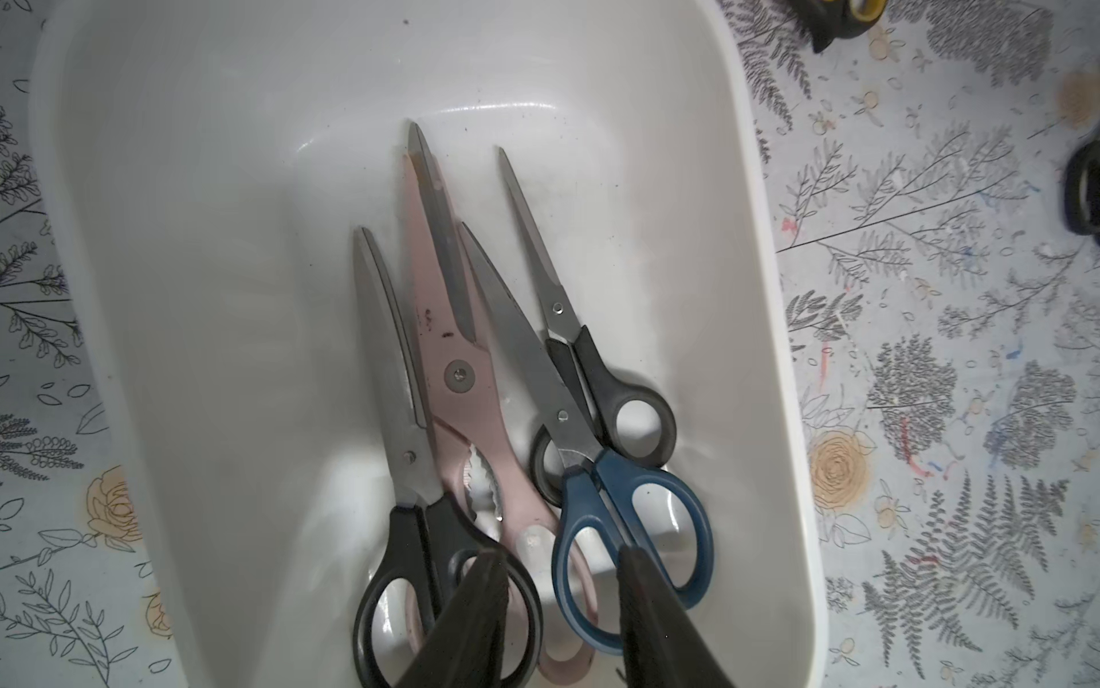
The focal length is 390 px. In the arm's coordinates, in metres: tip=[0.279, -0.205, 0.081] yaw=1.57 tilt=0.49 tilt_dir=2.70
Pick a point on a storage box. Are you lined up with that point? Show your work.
Storage box: at (238, 297)
Where the gripper would land: (523, 478)
Offset right in the picture ≈ -0.091 m
Offset up in the picture ≈ 0.064 m
Picture right, in the arm's axes = (cos(yaw), sin(yaw)) = (cos(1.57), sin(1.57)) = (0.001, 1.000)
Picture up, in the arm's axes = (-sin(yaw), cos(yaw)) = (-1.000, 0.001)
Move = offset right × picture right + offset up × picture up = -0.091 × (0.001, 1.000) + 0.064 × (-1.000, 0.001) = (-0.064, -0.091) m
New position = tip + move = (0.279, -0.205) + (-0.064, -0.091) = (0.215, -0.296) m
Length of the move = √((-0.064)² + (-0.091)²) = 0.111 m
Lined up (within 0.02 m)? 0.111 ≥ 0.02, so no
